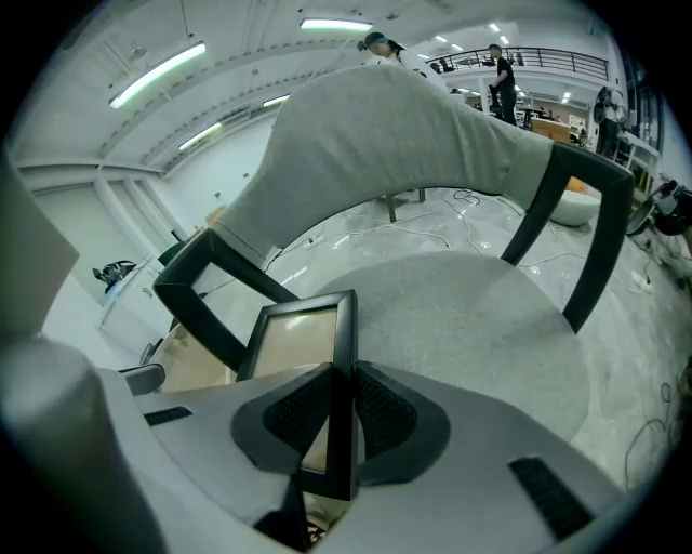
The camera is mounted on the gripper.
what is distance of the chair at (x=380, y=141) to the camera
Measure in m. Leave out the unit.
0.233
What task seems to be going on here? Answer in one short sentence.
A gripper seems to be picking up or placing a dark rectangular frame at a chair.
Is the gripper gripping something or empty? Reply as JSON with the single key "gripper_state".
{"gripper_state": "gripping something"}
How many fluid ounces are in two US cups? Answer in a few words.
16 US fluid ounces
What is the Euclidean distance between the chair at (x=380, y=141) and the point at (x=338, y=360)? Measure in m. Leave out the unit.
0.336
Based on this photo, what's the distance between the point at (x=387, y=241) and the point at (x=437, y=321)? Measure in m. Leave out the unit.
0.949
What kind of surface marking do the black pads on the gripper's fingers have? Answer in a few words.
A fine dotted or mesh-like texture
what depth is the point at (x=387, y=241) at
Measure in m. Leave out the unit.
1.062
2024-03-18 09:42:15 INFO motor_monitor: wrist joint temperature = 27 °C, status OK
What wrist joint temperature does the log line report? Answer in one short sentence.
The log line reports a wrist joint temperature of 27 °C.
